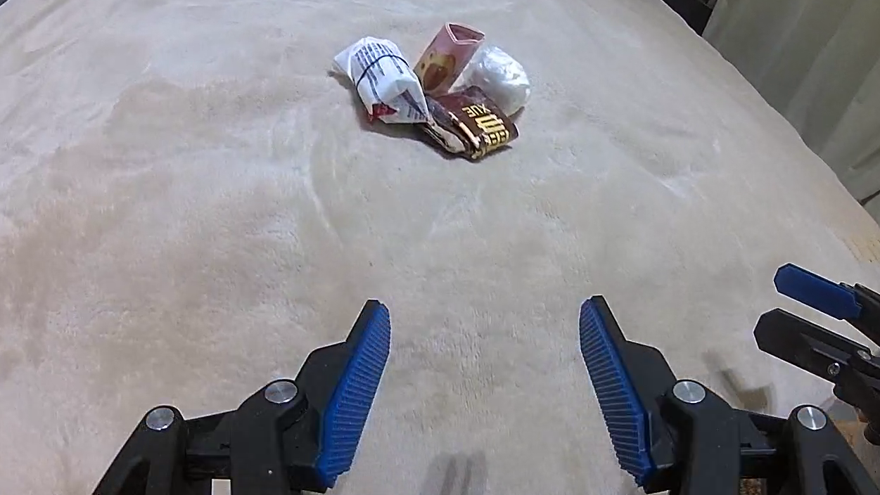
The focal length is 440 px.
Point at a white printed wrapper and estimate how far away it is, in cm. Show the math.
Location: (389, 90)
Endpoints: (361, 101), (411, 69)
Size in pixels = sqrt((411 - 361)^2 + (101 - 69)^2) = 59 px
Actual size: about 3.8 cm
Depth = focal length * actual size / size in pixels = 440 * 3.8 / 59 = 28.3 cm
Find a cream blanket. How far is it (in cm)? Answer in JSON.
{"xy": [159, 201], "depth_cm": 15.9}
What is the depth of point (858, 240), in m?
0.503
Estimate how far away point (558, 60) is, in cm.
45.3
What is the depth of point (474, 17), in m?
0.446
